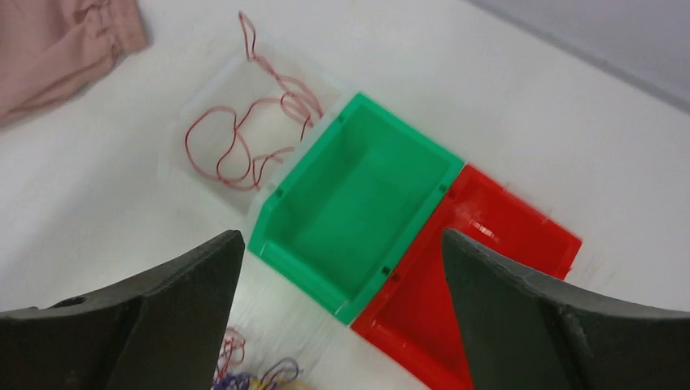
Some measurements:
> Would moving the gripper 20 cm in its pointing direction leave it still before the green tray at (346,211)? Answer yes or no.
no
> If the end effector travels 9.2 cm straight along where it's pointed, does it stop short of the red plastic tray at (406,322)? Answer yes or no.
no
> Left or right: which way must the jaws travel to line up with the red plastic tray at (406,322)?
right
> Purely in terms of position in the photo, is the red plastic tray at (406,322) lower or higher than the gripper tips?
lower
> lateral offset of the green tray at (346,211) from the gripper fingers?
right 0.5 cm
